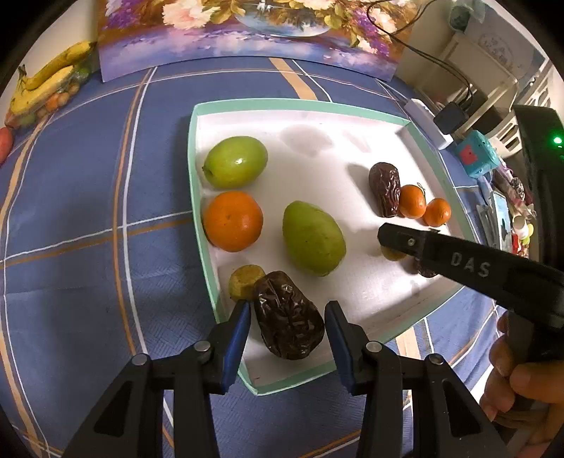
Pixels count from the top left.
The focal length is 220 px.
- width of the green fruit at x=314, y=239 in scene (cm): 4.5
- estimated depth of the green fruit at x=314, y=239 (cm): 13.0
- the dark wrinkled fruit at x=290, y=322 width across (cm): 3.1
